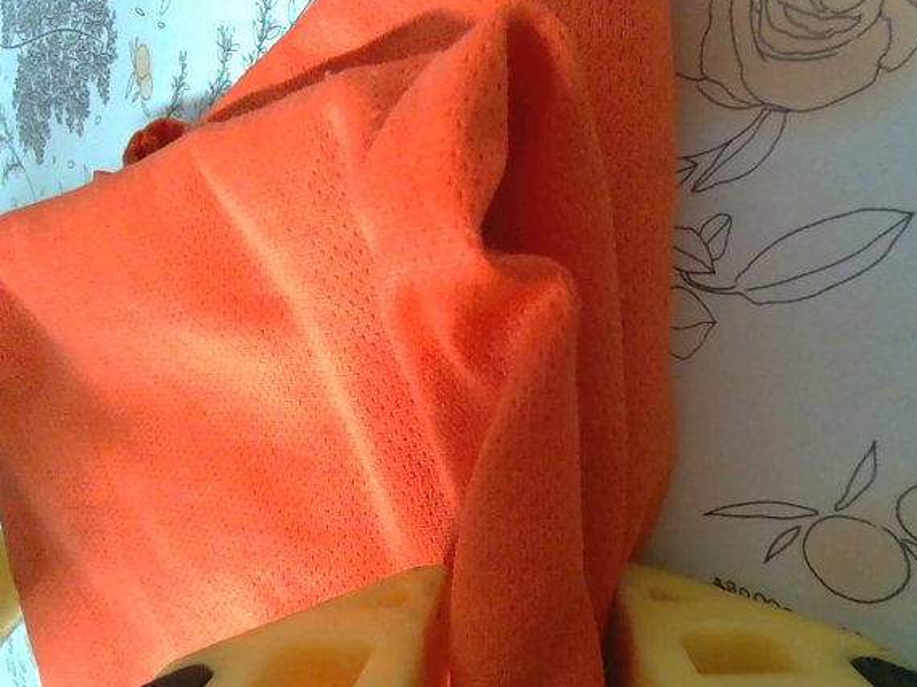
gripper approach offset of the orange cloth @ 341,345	0.5 in
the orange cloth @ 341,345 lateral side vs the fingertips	Left
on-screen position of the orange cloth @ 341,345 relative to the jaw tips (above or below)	Above
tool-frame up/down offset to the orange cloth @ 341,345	Up 1.4 in
